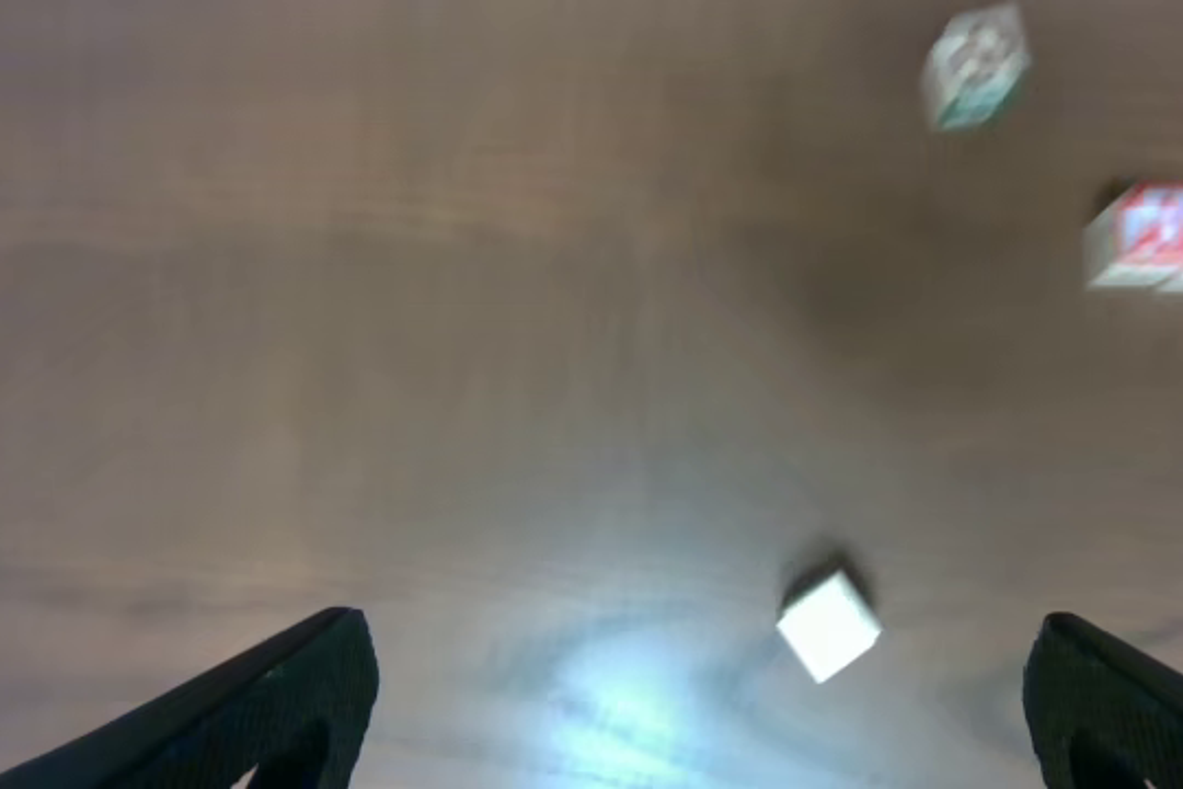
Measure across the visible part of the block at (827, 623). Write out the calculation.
True span ≈ 3.5 cm
Opposite edges: (804, 591), (853, 660)
Span in the image = √((853 - 804)² + (660 - 591)²) = 85 px
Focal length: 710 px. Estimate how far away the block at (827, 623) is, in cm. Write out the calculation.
Distance from the camera = focal length · true span / span in the image = 710 · 3.5 / 85 = 29.2 cm
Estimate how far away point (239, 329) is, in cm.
37.7
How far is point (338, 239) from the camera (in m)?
0.378
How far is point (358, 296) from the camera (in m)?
0.373
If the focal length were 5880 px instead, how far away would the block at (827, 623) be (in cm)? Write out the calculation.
Distance from the camera = focal length · true span / span in the image = 5880 · 3.5 / 85 = 242.1 cm
